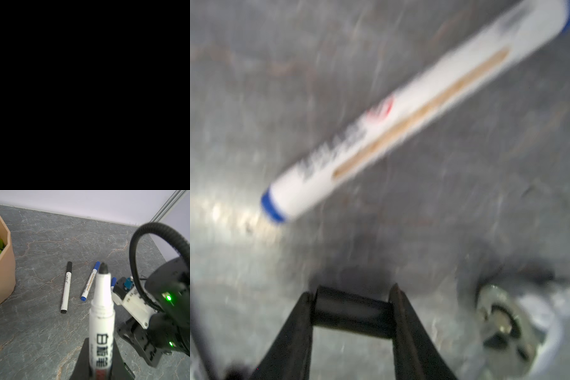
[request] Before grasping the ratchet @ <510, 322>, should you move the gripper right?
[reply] Yes
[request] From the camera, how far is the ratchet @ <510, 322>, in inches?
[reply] 3.3 in
